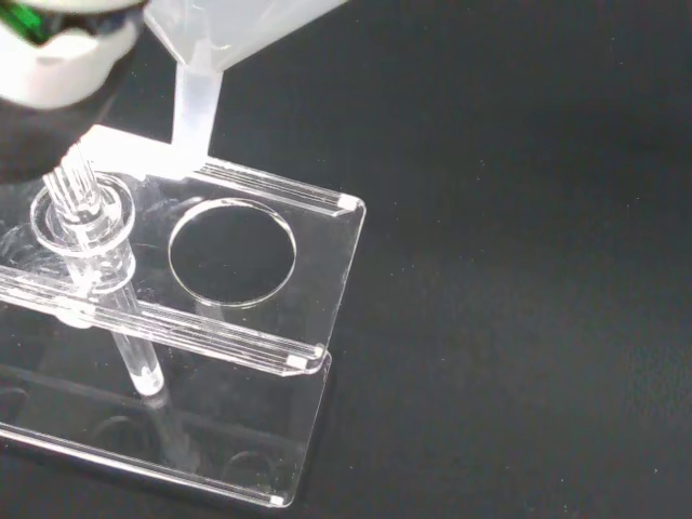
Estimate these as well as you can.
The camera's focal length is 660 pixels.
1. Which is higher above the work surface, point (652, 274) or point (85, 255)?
Point (85, 255).
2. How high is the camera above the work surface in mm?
388 mm.
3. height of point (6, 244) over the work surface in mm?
178 mm.
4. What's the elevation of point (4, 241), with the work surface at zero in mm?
178 mm.
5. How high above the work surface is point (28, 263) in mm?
177 mm.
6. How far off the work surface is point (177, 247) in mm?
177 mm.
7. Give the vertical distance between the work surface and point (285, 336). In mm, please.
177 mm.
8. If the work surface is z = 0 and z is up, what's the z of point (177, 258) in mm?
176 mm.
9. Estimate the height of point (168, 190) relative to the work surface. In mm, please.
180 mm.
